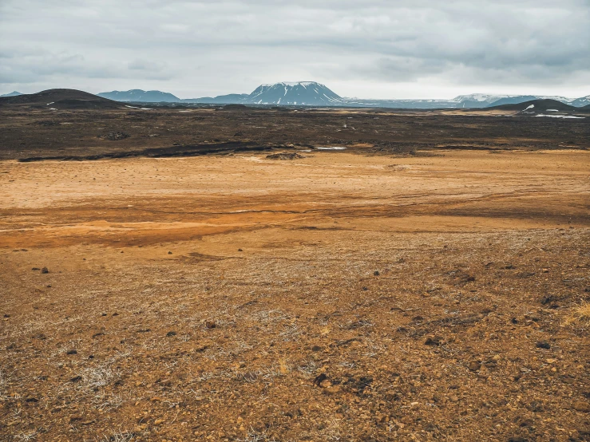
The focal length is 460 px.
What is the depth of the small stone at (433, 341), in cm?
736.7
